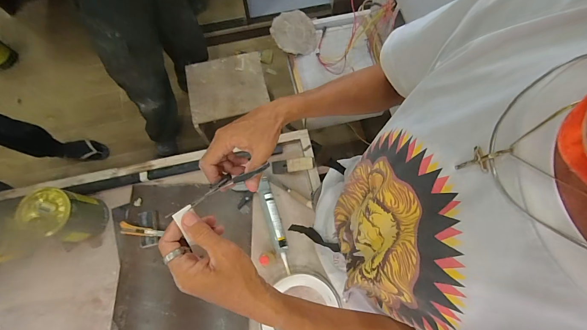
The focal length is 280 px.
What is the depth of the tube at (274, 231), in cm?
103.4
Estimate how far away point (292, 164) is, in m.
1.099
